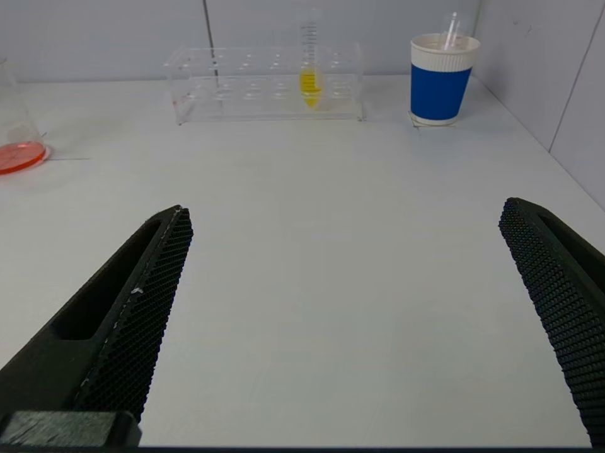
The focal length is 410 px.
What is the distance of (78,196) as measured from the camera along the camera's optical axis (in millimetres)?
402

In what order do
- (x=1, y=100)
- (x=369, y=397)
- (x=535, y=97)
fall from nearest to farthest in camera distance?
(x=369, y=397), (x=1, y=100), (x=535, y=97)

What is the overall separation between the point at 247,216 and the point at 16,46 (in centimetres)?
55.7

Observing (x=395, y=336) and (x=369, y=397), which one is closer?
(x=369, y=397)

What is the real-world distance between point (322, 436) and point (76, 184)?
351mm

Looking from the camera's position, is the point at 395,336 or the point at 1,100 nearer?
the point at 395,336

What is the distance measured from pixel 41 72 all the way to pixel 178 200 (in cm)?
47.4

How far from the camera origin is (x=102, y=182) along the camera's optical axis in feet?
1.376

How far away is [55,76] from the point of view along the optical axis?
0.678 metres

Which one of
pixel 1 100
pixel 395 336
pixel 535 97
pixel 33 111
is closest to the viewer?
pixel 395 336

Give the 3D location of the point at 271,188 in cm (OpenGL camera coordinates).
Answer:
(-2.9, 3.7, -40.0)

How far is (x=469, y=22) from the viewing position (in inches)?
24.39

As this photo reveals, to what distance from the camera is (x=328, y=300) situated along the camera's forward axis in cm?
28.5

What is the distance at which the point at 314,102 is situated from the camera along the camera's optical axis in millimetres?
523

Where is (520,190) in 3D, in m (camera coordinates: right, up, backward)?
(0.208, 0.034, -0.384)

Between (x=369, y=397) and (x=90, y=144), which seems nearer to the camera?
(x=369, y=397)

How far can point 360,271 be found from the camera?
305mm

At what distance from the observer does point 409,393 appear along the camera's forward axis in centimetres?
22.6

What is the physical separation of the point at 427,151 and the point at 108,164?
34.9cm

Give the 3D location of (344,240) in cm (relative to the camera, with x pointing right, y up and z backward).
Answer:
(3.4, -1.2, -33.5)

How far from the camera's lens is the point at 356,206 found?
0.372m

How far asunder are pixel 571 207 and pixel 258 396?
0.317 metres

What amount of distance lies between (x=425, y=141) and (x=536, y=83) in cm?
14.2
